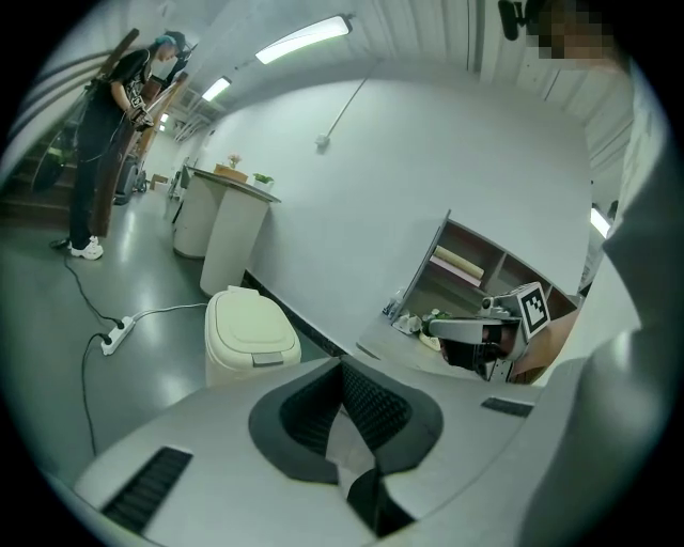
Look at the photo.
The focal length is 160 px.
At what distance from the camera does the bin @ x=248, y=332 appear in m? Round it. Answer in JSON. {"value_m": 0.31}
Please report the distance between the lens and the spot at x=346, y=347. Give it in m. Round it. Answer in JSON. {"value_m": 0.95}
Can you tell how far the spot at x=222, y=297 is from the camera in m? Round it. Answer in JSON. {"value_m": 0.38}
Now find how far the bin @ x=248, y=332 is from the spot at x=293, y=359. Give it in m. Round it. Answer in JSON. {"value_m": 0.12}
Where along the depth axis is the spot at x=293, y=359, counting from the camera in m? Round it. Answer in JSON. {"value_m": 0.33}
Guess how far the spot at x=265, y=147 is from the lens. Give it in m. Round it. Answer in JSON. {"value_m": 1.33}
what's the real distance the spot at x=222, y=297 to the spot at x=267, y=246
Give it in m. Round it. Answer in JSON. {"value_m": 0.94}
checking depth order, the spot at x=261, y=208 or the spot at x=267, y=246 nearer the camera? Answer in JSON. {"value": "spot at x=261, y=208"}
